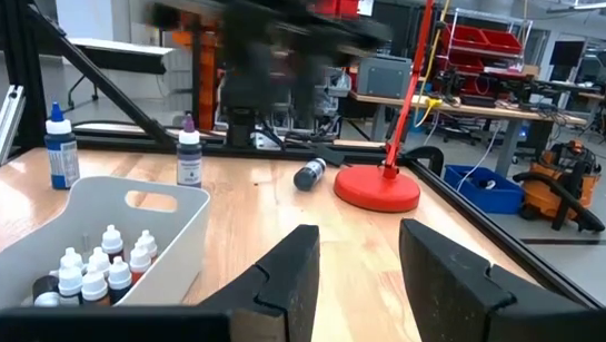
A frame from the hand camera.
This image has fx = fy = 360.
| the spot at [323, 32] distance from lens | 26.1 centimeters. |
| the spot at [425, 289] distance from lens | 8.3 centimeters. |
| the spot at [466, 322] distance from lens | 6.4 centimeters. |
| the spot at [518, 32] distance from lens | 495.1 centimeters. |
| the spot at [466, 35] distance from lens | 452.1 centimeters. |
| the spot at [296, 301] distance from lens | 6.4 centimeters. |
